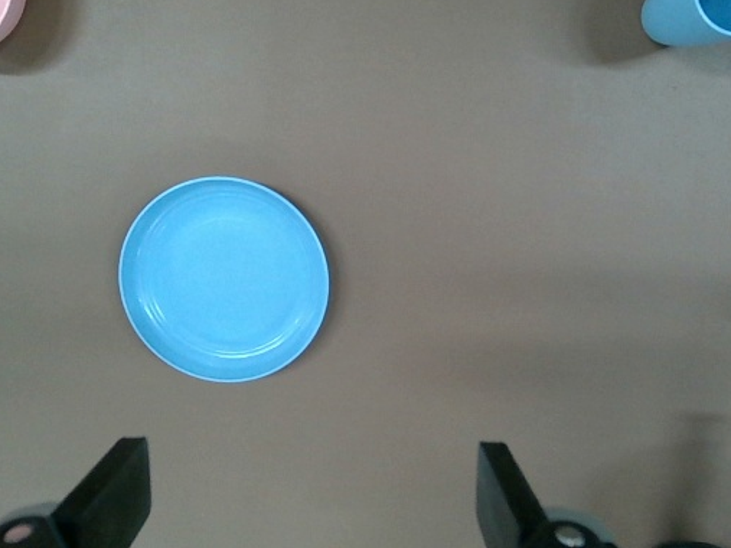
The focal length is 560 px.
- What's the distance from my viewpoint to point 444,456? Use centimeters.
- 58.6 centimeters
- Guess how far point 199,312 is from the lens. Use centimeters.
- 54.8 centimeters
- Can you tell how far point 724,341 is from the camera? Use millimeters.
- 558 millimeters
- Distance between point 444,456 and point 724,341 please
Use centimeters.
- 30.1 centimeters
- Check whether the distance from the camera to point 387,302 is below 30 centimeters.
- nope
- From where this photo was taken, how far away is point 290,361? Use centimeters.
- 54.0 centimeters
